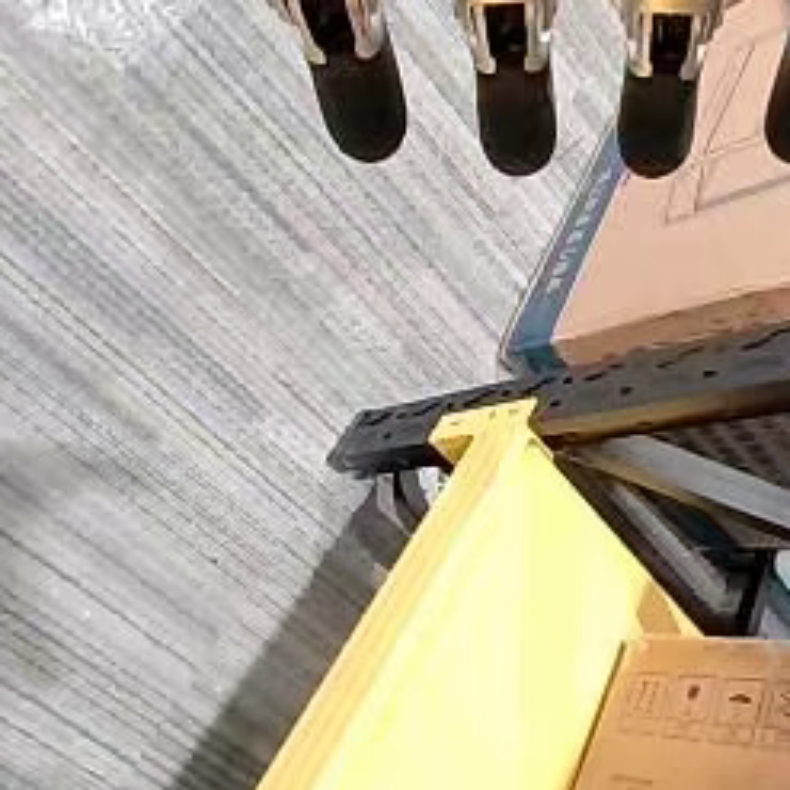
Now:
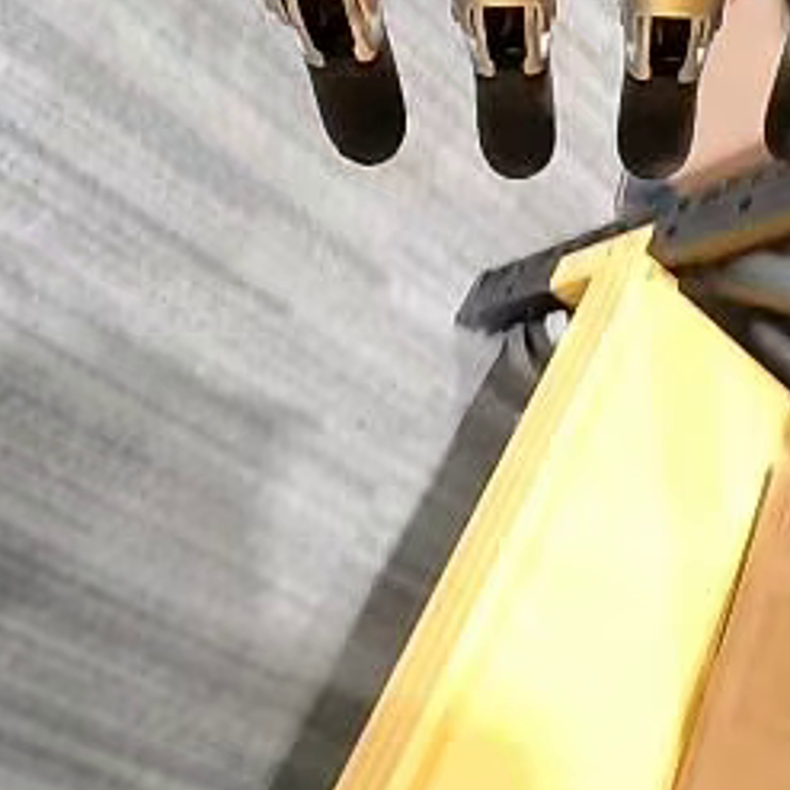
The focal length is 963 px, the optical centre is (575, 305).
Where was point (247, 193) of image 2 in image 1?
[132, 316]
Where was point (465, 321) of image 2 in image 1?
[336, 462]
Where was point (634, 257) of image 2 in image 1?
[516, 425]
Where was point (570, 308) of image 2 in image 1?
[448, 466]
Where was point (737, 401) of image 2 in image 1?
[598, 575]
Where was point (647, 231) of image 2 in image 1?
[530, 403]
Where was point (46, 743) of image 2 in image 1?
out of view
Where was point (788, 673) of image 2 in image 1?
out of view
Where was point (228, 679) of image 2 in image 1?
out of view
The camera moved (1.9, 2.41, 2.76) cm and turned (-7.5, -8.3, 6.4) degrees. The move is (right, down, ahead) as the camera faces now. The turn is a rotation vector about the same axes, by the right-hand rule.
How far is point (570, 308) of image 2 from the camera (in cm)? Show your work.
Match in image 1: (448, 466)
Lens distortion: small
Without the rotation = (448, 466) rotated by (7.5, 8.3, -6.4) degrees = (600, 343)
Shift in y = 343 - 308 = 35 px
Pixels from centre = 343 - 305 = 38 px
Depth = (focal length * move down - pixels from centre * move ahead) / shift = (963 * 2.41 - 38 * 2.76) / 35 = (2320.83 - 104.88) / 35 = 2215.95 / 35 = 63.3 cm
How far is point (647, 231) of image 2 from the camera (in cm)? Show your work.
Match in image 1: (530, 403)
Lens distortion: small
Without the rotation = (530, 403) rotated by (7.5, 8.3, -6.4) degrees = (674, 273)
Shift in y = 273 - 231 = 42 px
Pixels from centre = 273 - 305 = -32 px
Depth = (focal length * move down - pixels from centre * move ahead) / shift = (963 * 2.41 - (-32) * 2.76) / 42 = (2320.83 - (-88.32)) / 42 = 2409.15 / 42 = 57.4 cm
